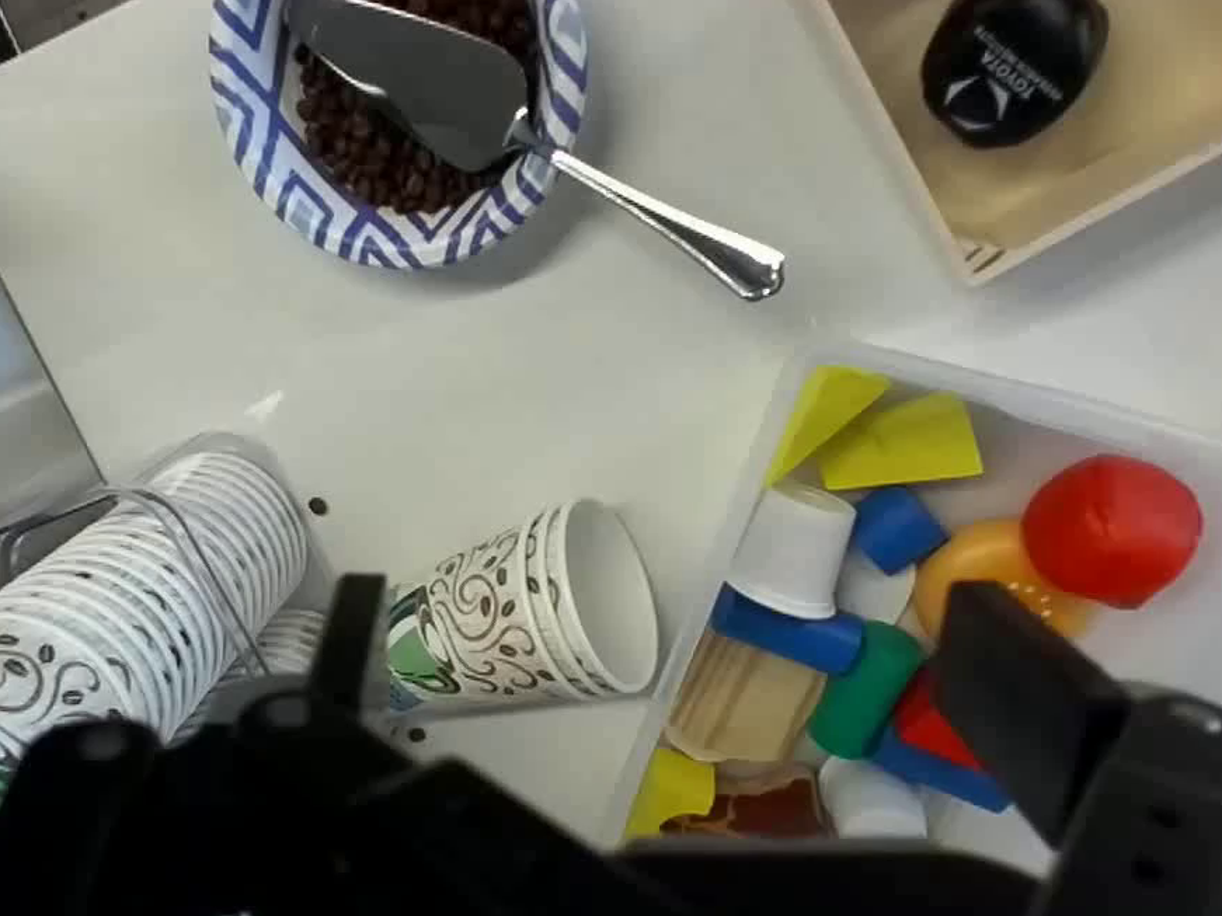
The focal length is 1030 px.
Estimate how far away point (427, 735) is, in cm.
56.0
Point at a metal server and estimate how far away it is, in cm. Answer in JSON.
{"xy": [417, 77], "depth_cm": 40.6}
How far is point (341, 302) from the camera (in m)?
0.481
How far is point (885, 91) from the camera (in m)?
0.394
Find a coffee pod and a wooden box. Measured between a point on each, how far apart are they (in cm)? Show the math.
Coffee pod: pixel (796, 551), depth: about 42.7 cm
Wooden box: pixel (1196, 105), depth: about 36.9 cm
Difference in the image plane: about 20.5 cm
Depth difference = 42.7 - 36.9 = 5.8 cm
Distance = sqrt(difference in the image plane^2 + depth difference^2) = sqrt(20.5^2 + 5.8^2) = 21.3 cm
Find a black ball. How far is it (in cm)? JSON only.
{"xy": [1012, 58], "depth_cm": 34.0}
